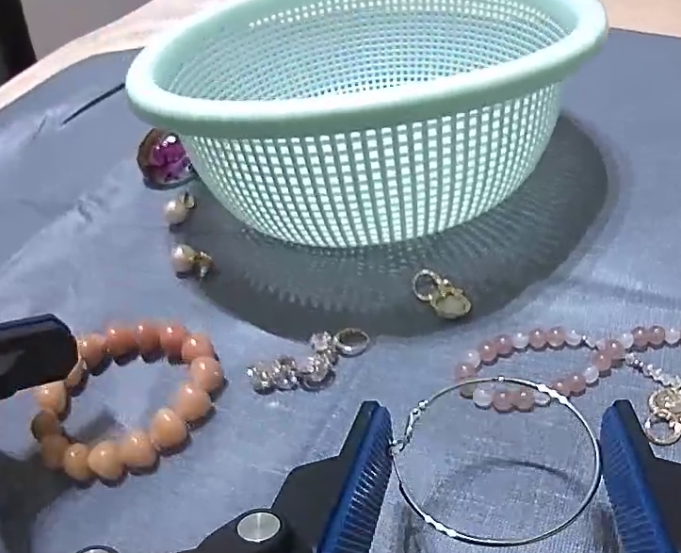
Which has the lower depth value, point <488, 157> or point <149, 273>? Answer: Point <488, 157>
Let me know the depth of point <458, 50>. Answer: 308 millimeters
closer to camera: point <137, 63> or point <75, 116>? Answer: Point <137, 63>
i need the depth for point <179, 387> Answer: 191 millimeters
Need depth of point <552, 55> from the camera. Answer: 168 millimeters
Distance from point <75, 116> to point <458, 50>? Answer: 338 millimeters
